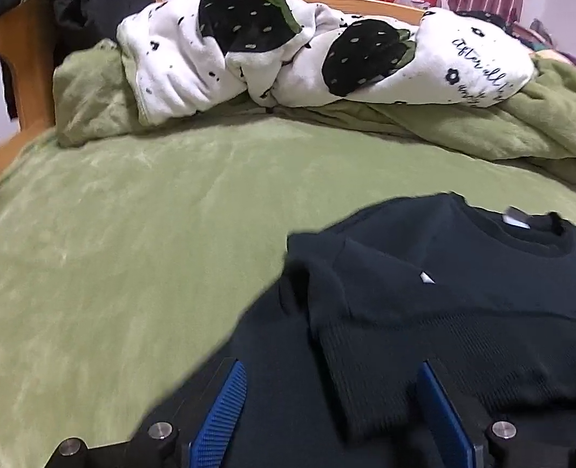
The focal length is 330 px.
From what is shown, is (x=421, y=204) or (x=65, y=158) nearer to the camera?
(x=421, y=204)

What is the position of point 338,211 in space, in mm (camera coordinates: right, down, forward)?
(50, -22, 325)

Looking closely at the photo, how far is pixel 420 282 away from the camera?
184mm

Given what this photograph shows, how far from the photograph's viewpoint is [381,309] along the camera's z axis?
0.526 feet

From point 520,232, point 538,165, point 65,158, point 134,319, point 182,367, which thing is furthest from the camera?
point 538,165

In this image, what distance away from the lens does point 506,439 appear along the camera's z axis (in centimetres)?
5.6

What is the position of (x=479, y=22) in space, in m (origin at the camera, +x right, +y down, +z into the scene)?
(0.321, -0.402, 0.438)

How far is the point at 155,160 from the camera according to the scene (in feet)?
1.375

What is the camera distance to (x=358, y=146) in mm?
471

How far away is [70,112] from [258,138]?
336 millimetres

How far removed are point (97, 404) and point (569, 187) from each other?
2.481 ft

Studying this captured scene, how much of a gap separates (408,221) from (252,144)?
25.6 cm

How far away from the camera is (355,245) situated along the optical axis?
0.219 meters

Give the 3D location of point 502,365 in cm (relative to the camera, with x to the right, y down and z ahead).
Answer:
(10.0, 6.0, 12.3)

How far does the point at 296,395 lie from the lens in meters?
0.144

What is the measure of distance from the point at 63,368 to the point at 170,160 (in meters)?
0.303

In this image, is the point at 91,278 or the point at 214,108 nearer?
the point at 91,278

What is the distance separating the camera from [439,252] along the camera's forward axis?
257 mm

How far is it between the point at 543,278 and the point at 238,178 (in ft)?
1.094

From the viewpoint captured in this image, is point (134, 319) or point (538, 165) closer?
point (134, 319)

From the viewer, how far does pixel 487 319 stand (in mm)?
149

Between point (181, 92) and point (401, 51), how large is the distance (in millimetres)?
336

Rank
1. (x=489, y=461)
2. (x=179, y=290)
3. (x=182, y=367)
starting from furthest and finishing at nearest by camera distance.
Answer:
(x=179, y=290), (x=182, y=367), (x=489, y=461)
